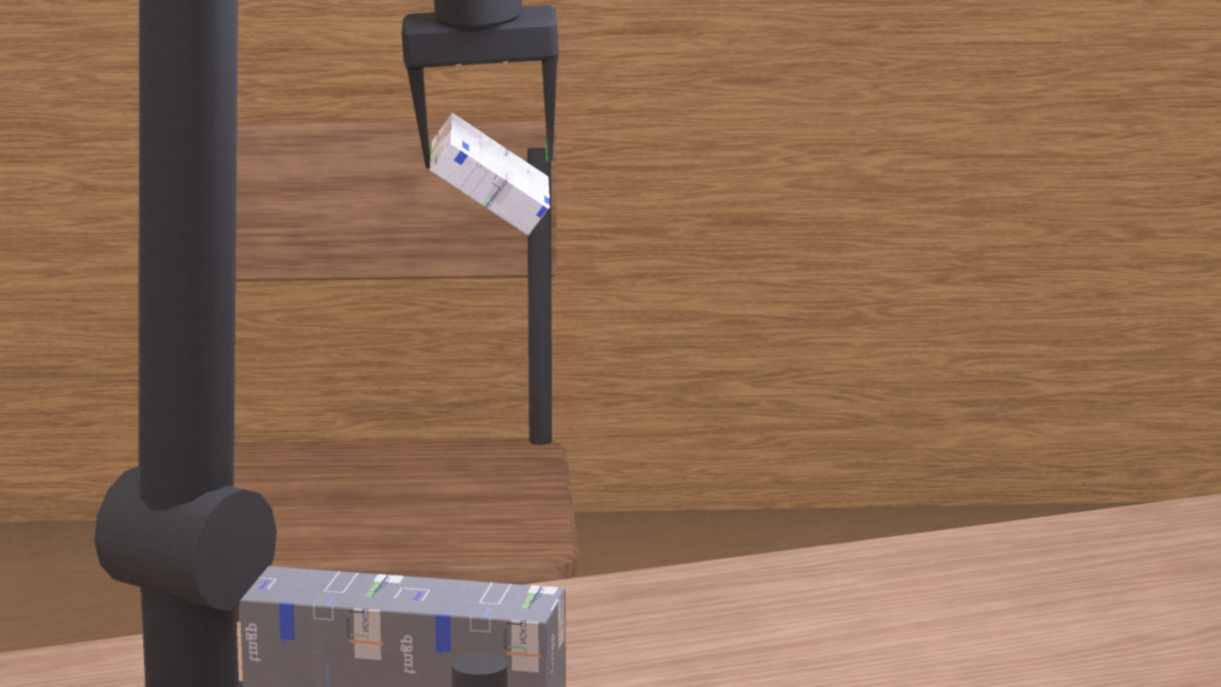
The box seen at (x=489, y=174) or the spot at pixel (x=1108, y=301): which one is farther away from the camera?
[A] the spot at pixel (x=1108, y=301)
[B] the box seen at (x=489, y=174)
[A]

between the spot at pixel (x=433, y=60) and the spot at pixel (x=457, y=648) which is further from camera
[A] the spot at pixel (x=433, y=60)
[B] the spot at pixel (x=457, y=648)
[A]

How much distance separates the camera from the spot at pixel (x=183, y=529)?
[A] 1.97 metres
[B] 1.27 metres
[A]

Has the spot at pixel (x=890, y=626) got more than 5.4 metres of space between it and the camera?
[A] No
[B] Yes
[A]

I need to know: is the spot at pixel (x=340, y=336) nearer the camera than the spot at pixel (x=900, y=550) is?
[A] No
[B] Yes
[A]

